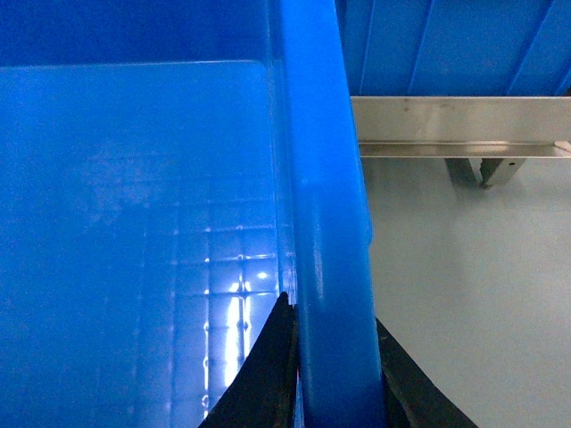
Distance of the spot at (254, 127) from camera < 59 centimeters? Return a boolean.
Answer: true
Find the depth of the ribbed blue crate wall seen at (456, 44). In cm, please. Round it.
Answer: 45 centimeters
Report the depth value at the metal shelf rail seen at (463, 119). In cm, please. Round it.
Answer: 51 centimeters
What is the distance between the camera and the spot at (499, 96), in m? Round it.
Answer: 0.51 meters
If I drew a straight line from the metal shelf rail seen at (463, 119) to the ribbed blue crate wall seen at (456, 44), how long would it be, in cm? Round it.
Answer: 11 centimeters
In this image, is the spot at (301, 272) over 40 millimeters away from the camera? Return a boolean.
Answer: true
